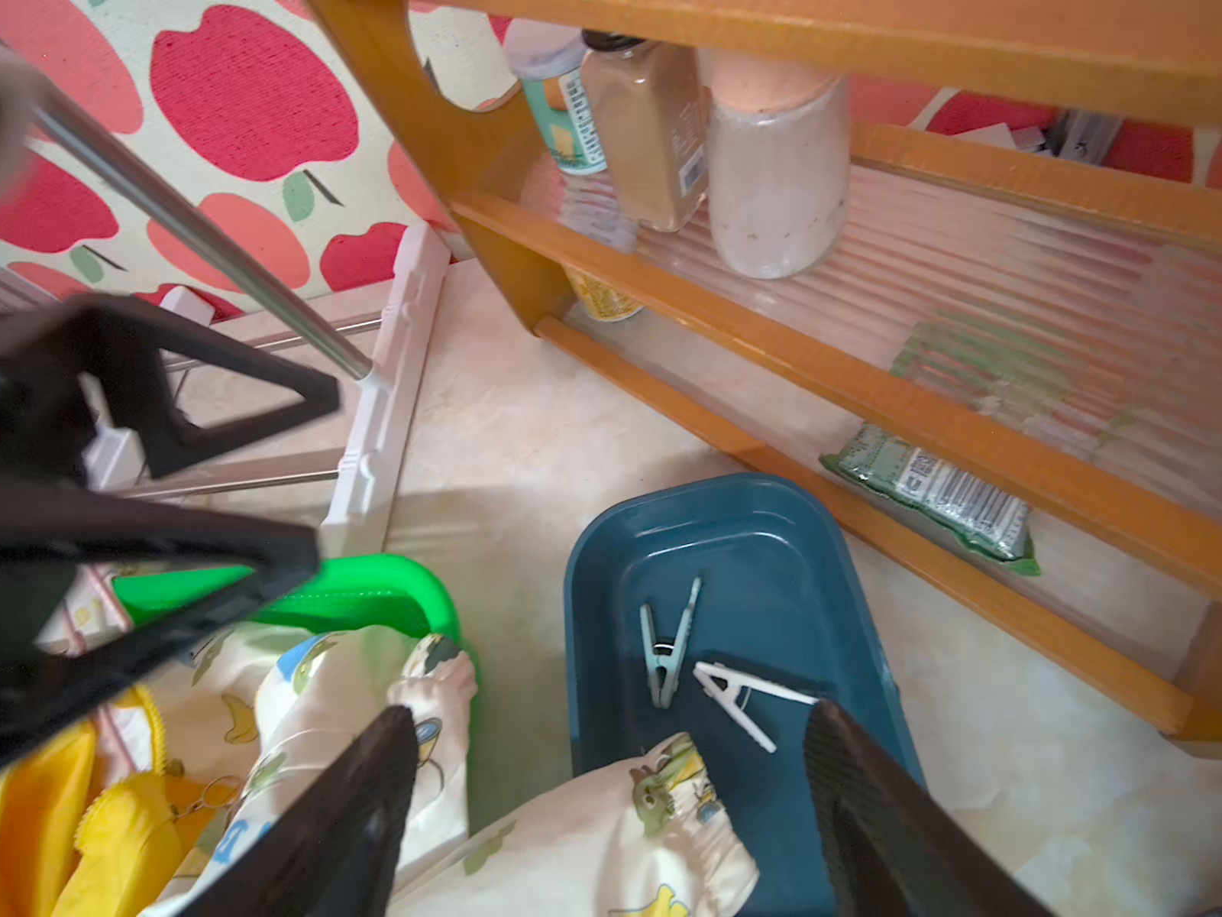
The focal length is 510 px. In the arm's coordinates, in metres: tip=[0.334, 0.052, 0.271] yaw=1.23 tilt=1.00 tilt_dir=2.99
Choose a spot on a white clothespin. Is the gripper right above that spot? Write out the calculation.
White clothespin: at (704, 670)
Going straight down, the gripper lands at: (728, 746)
Error right in the picture ≈ -0.010 m
Error up in the picture ≈ 0.039 m
Picture right, in the arm's axes = (cos(yaw), sin(yaw)) = (cos(1.23), sin(1.23)) = (0.334, 0.942)
Picture up, in the arm's axes = (-sin(yaw), cos(yaw)) = (-0.942, 0.334)
Move = error right × picture right + error up × picture up = -0.010 × (0.334, 0.942) + 0.039 × (-0.942, 0.334) = (-0.040, 0.004) m
Goal = tip + move = (0.334, 0.052) + (-0.040, 0.004) = (0.294, 0.056) m
Distance to move = √((-0.040)² + 0.004²) = 0.040 m
Lined up (within 0.02 m)? 0.040 ≥ 0.02, so no
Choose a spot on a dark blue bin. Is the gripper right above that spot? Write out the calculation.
Dark blue bin: at (780, 622)
Going straight down, the gripper lands at: (728, 746)
Error right in the picture ≈ 0.041 m
Error up in the picture ≈ 0.065 m
Picture right, in the arm's axes = (cos(yaw), sin(yaw)) = (cos(1.23), sin(1.23)) = (0.334, 0.942)
Picture up, in the arm's axes = (-sin(yaw), cos(yaw)) = (-0.942, 0.334)
Move = error right × picture right + error up × picture up = 0.041 × (0.334, 0.942) + 0.065 × (-0.942, 0.334) = (-0.048, 0.060) m
Goal = tip + move = (0.334, 0.052) + (-0.048, 0.060) = (0.286, 0.112) m
Distance to move = √((-0.048)² + 0.060²) = 0.077 m
Lined up (within 0.02 m)? 0.077 ≥ 0.02, so no
